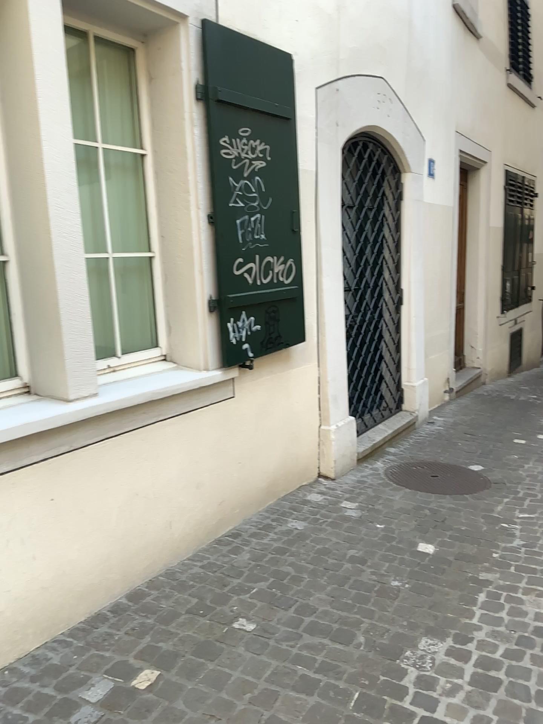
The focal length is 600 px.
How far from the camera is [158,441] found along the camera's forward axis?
2.86 meters

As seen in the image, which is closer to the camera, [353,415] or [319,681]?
[319,681]

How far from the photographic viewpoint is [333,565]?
9.63ft

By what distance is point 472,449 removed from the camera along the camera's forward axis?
4.88 meters

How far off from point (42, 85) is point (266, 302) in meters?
1.58

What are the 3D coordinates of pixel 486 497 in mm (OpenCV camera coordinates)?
(1363, 879, 3850)

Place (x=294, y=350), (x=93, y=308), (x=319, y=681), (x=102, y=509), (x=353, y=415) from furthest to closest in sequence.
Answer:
1. (x=353, y=415)
2. (x=294, y=350)
3. (x=93, y=308)
4. (x=102, y=509)
5. (x=319, y=681)

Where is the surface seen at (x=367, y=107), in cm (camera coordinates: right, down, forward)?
(68, -182, 434)

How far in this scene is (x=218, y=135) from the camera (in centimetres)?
297

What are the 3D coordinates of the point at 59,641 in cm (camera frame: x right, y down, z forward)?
(-83, 109, 234)

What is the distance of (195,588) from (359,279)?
2626mm

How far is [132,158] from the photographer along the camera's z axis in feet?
10.1

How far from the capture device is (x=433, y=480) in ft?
13.6

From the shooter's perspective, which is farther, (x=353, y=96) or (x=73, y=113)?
(x=353, y=96)

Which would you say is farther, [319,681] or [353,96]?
[353,96]

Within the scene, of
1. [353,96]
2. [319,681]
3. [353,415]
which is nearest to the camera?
[319,681]

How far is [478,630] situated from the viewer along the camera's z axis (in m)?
2.41

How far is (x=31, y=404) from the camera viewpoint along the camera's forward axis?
2400mm

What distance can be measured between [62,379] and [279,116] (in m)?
2.00

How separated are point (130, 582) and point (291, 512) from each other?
1.15m

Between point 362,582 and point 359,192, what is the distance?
282 centimetres

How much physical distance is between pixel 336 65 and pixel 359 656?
3.49 metres

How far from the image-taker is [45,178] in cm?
228
